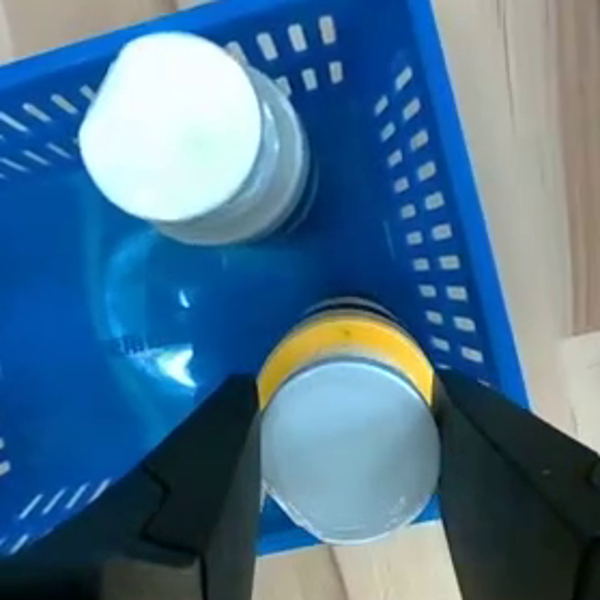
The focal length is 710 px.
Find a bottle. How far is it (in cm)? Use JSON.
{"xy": [194, 138], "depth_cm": 9.8}
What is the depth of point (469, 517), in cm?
8.5
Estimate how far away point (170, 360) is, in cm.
20.3
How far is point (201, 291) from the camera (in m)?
0.201
